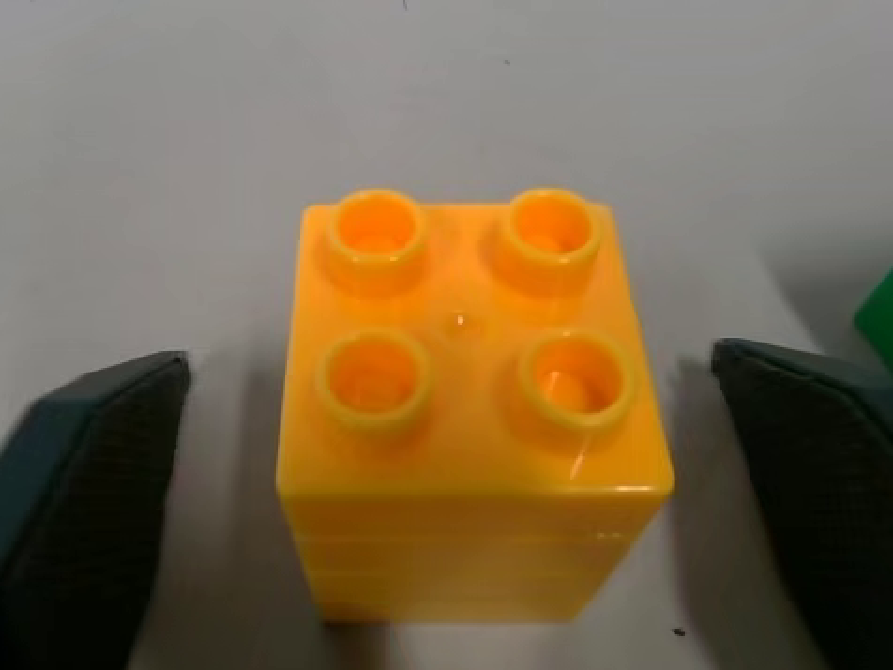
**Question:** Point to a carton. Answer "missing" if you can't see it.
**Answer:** missing

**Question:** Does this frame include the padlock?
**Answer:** no

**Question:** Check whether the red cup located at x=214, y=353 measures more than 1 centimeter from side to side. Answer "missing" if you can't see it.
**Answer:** missing

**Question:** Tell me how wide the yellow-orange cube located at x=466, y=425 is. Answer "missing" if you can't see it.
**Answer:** approx. 3.3 centimeters

